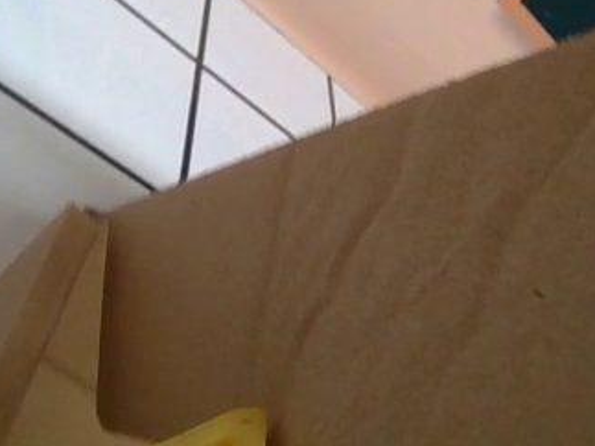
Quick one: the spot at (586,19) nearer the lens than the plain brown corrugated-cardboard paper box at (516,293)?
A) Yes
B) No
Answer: B) No
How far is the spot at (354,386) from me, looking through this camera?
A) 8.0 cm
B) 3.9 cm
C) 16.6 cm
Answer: A) 8.0 cm
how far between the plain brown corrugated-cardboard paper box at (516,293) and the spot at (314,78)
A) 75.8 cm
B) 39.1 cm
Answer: B) 39.1 cm
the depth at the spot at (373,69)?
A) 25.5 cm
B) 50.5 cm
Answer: B) 50.5 cm
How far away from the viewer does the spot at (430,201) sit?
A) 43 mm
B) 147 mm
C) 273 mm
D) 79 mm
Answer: D) 79 mm
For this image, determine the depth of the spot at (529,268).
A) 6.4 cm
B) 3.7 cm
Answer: A) 6.4 cm
